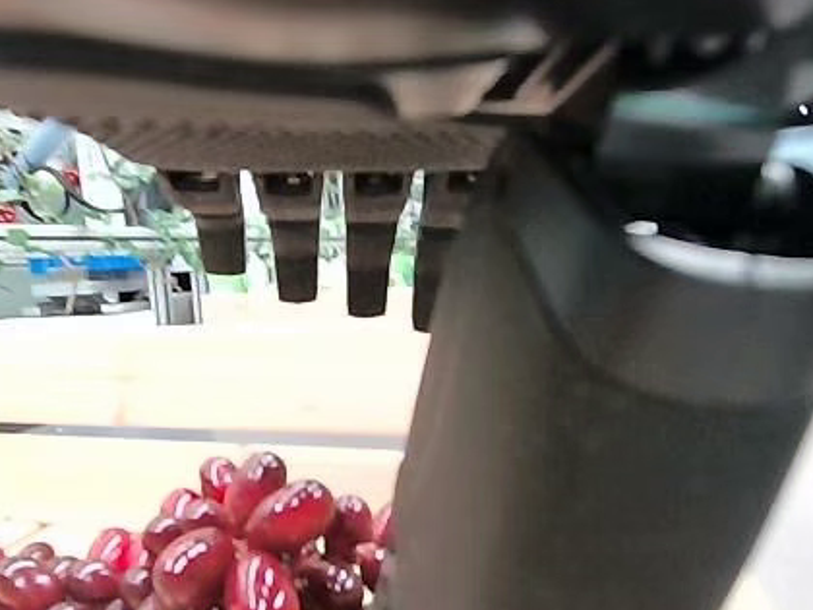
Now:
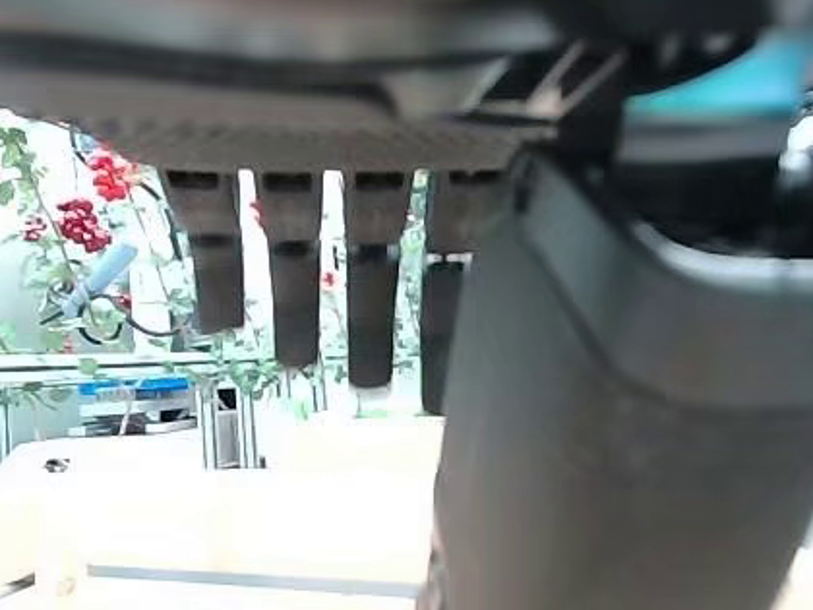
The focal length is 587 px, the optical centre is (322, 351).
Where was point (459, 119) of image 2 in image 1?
on the gripper
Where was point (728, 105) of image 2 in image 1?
moved
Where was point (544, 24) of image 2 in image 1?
on the gripper
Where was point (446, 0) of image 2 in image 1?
on the gripper
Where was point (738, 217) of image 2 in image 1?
on the gripper
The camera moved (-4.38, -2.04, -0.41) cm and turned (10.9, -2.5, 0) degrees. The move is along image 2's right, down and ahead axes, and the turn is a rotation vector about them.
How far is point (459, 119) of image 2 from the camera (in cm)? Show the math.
Match in image 1: it moves with the camera, so can't triangulate
Estimated depth ≈ 6.2 cm
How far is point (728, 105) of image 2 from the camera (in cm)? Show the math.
Match in image 1: it moved, so can't triangulate
Estimated depth ≈ 5.6 cm
